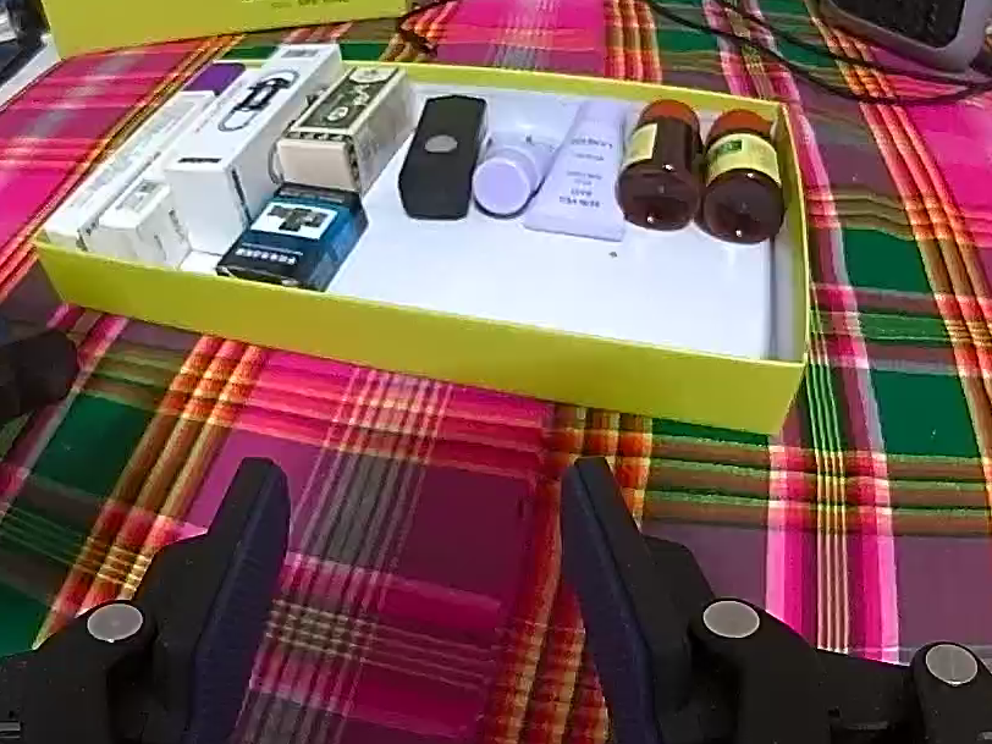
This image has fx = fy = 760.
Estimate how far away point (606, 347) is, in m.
0.21
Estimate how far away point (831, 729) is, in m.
0.06
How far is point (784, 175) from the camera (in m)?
0.27
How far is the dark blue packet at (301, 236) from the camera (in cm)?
29.0
